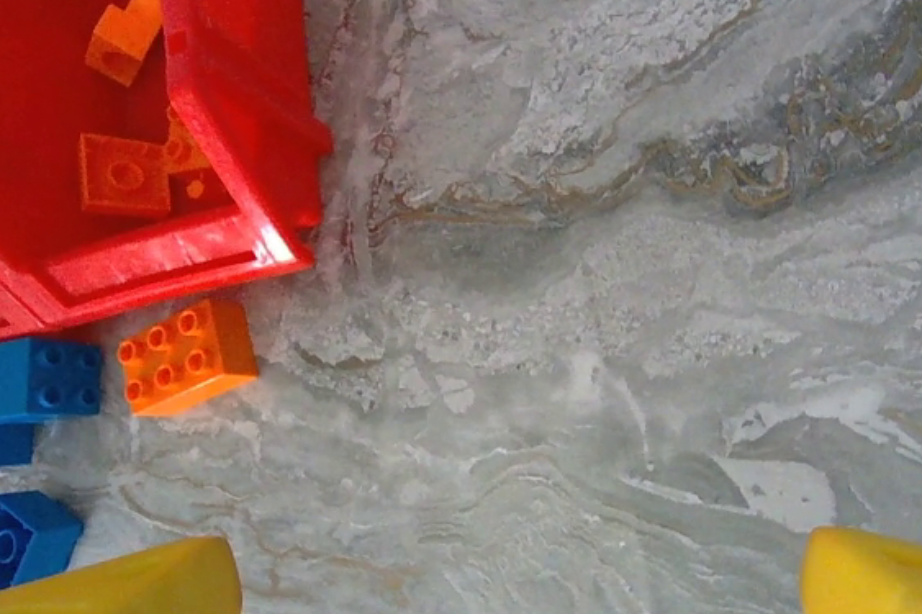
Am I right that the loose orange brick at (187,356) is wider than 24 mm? yes
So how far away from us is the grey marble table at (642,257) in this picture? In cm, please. 21.2 cm
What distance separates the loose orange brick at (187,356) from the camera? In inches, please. 9.4 in
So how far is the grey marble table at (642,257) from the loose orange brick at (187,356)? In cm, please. 17.1 cm
